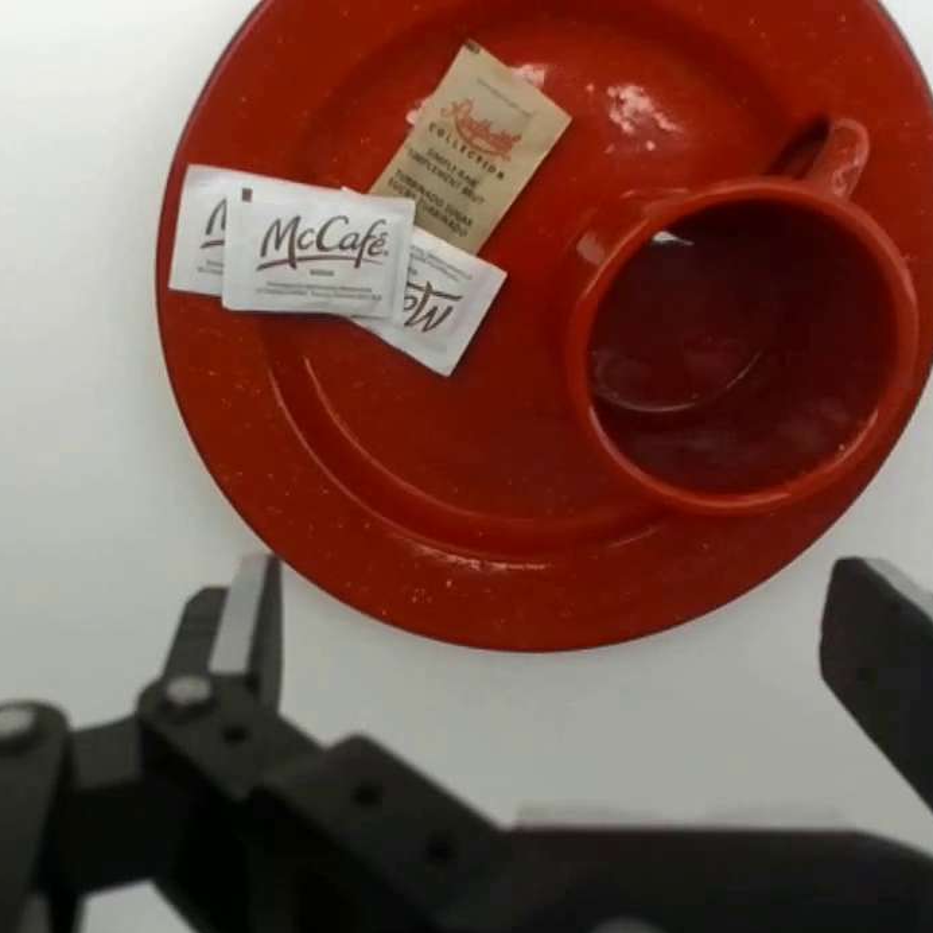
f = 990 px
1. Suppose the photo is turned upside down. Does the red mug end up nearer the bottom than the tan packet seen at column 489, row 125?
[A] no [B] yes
A
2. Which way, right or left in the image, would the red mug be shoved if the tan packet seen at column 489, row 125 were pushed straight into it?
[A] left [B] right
B
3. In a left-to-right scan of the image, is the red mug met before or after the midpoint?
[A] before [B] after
B
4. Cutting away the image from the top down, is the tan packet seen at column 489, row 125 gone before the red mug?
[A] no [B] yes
B
